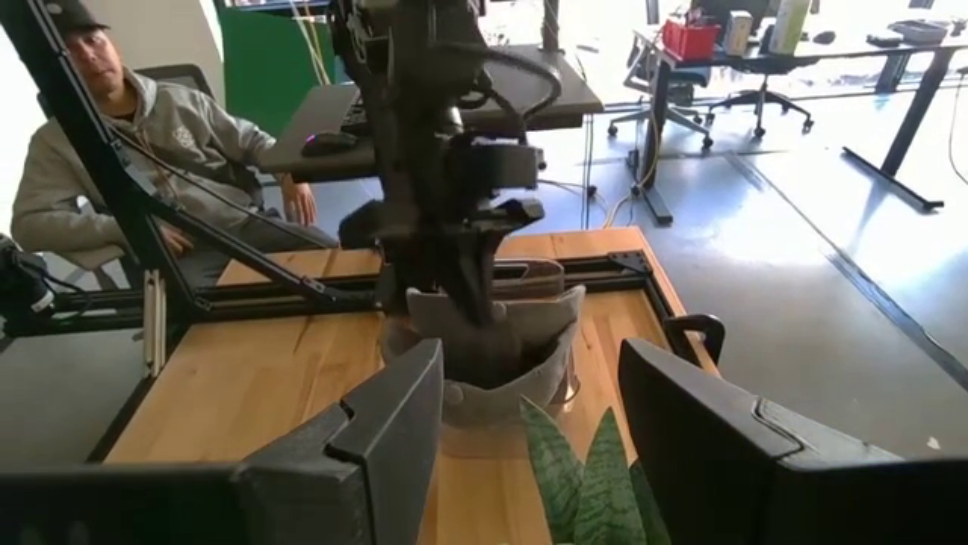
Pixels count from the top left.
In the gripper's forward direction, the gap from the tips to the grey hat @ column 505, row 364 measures 281 mm.
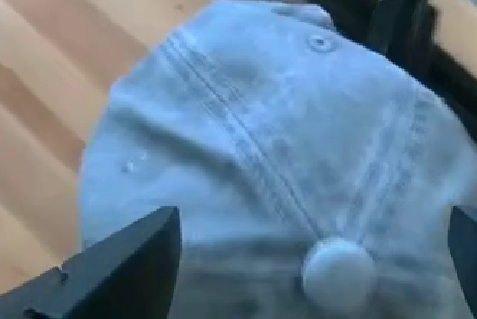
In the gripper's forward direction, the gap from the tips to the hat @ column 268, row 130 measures 22 mm.
